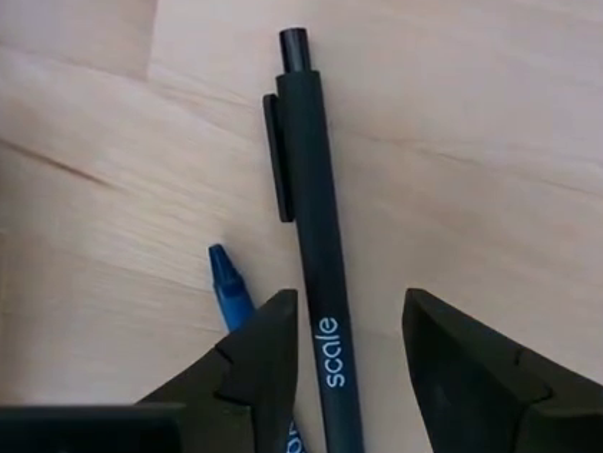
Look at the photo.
Query: Is the gap between the gripper fingertips and the blue-tipped pen at (x=225, y=274) at most 20 millimetres, measured in a straight line? Answer in JSON.
Result: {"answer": false}
Query: Where the black pen at (x=315, y=242) currently is, that's where the blue-tipped pen at (x=225, y=274) should go; what's the move in the camera's left/right, up/down and forward/back directions? In millimeters, please. Positive means left and up and forward. Answer in JSON.
Result: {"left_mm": -22, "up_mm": 8, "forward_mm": -7}
